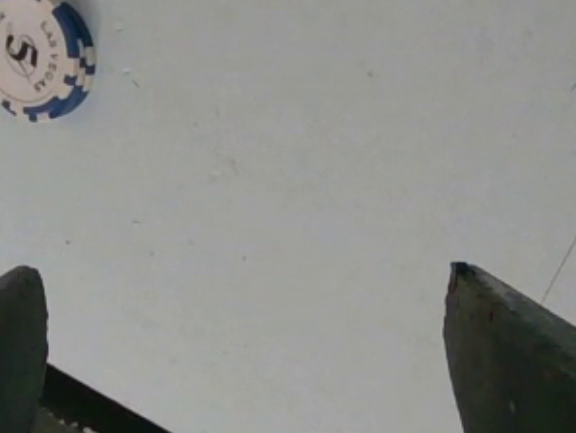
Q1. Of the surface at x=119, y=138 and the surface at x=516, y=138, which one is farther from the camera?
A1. The surface at x=119, y=138.

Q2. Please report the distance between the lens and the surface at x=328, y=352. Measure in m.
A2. 0.255 m.

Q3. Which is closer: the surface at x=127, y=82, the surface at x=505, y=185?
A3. The surface at x=505, y=185.

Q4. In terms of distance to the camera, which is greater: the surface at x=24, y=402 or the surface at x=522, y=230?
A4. The surface at x=522, y=230.

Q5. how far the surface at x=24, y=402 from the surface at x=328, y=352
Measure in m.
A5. 0.136 m.

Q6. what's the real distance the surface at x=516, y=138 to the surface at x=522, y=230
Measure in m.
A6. 0.024 m.

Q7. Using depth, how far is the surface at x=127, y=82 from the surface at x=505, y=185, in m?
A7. 0.117 m.

